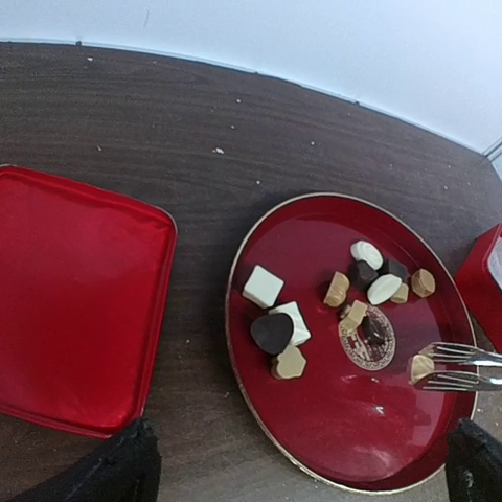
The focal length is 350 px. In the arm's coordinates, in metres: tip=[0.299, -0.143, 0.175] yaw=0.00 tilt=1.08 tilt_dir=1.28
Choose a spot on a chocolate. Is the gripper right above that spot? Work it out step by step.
Chocolate: pixel (273, 328)
Where the gripper would land: (192, 450)
Gap right in the picture ≈ 0.047 m
Gap up in the picture ≈ 0.096 m
Picture right, in the arm's axes = (cos(yaw), sin(yaw)) = (cos(0.00), sin(0.00)) = (1.000, 0.000)
Picture up, in the arm's axes = (-sin(yaw), cos(yaw)) = (0.000, 1.000)
Move = gap right × picture right + gap up × picture up = 0.047 × (1.000, 0.000) + 0.096 × (0.000, 1.000) = (0.047, 0.096) m
Goal = tip + move = (0.299, -0.143) + (0.047, 0.096) = (0.346, -0.047) m
Distance to move = √(0.047² + 0.096²) = 0.107 m
Lined up (within 0.02 m)? 0.107 ≥ 0.02, so no
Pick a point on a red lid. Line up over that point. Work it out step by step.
Red lid: pixel (64, 260)
Where the gripper would land: (192, 450)
Gap right in the picture ≈ -0.122 m
Gap up in the picture ≈ 0.118 m
Picture right, in the arm's axes = (cos(yaw), sin(yaw)) = (cos(0.00), sin(0.00)) = (1.000, 0.000)
Picture up, in the arm's axes = (-sin(yaw), cos(yaw)) = (0.000, 1.000)
Move = gap right × picture right + gap up × picture up = -0.122 × (1.000, 0.000) + 0.118 × (0.000, 1.000) = (-0.122, 0.118) m
Goal = tip + move = (0.299, -0.143) + (-0.122, 0.118) = (0.177, -0.025) m
Distance to move = √((-0.122)² + 0.118²) = 0.170 m
Lined up to begin with (within 0.02 m)? 0.170 ≥ 0.02, so no
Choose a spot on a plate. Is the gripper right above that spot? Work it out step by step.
Plate: pixel (351, 423)
Where the gripper would land: (192, 450)
Gap right in the picture ≈ 0.135 m
Gap up in the picture ≈ 0.031 m
Picture right, in the arm's axes = (cos(yaw), sin(yaw)) = (cos(0.00), sin(0.00)) = (1.000, 0.000)
Picture up, in the arm's axes = (-sin(yaw), cos(yaw)) = (0.000, 1.000)
Move = gap right × picture right + gap up × picture up = 0.135 × (1.000, 0.000) + 0.031 × (0.000, 1.000) = (0.135, 0.031) m
Goal = tip + move = (0.299, -0.143) + (0.135, 0.031) = (0.434, -0.112) m
Distance to move = √(0.135² + 0.031²) = 0.139 m
Lined up (within 0.02 m)? 0.139 ≥ 0.02, so no
